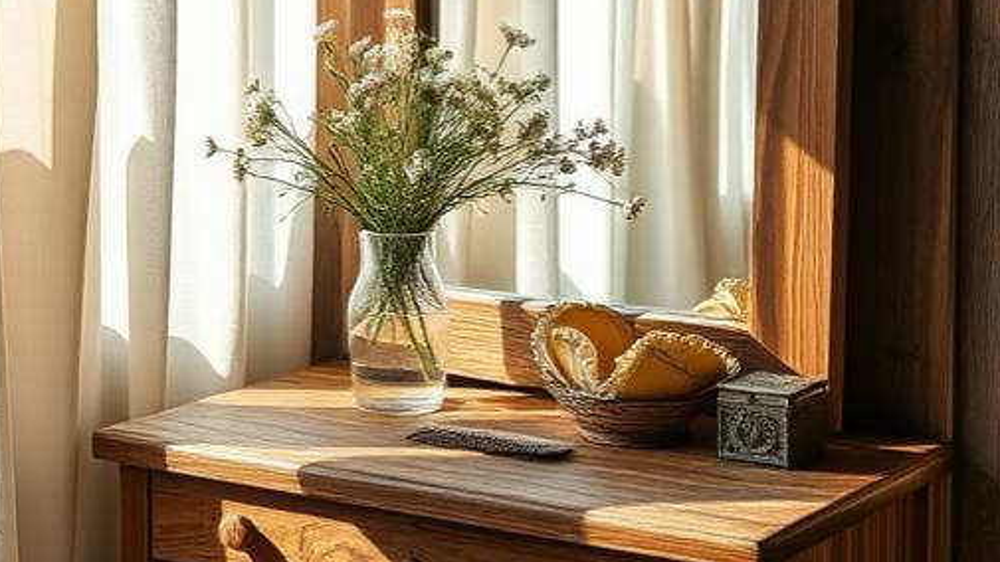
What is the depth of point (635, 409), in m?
2.582
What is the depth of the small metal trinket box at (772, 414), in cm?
251.0
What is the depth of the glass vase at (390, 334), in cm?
270.9
